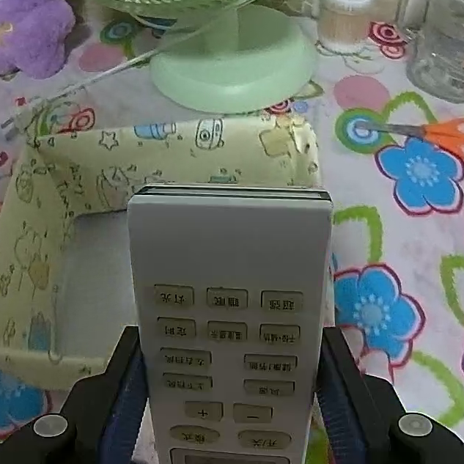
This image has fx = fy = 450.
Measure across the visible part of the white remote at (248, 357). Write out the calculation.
True size ≈ 4.2 cm
Edges: (143, 354), (317, 360)
Apparent size = √((317 − 143)² + (360 − 354)²) = 174 px
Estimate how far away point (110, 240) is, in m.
0.340
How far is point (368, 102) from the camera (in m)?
0.414
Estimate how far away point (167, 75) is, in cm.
43.1
